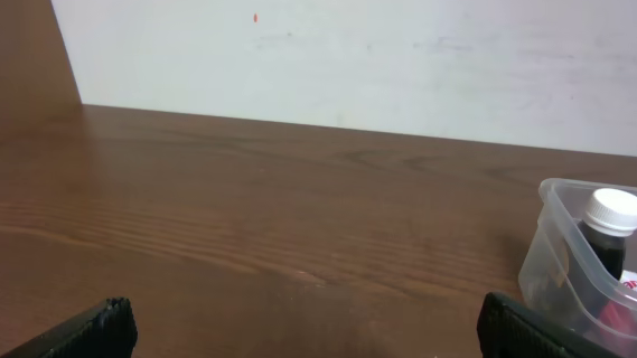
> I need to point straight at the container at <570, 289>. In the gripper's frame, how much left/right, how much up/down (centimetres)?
right by 18 / down by 10
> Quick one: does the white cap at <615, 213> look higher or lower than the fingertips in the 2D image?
higher
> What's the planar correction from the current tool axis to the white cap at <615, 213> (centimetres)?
right by 21 / down by 5
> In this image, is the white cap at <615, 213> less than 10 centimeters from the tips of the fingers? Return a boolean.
false
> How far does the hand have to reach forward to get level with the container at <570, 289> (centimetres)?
11
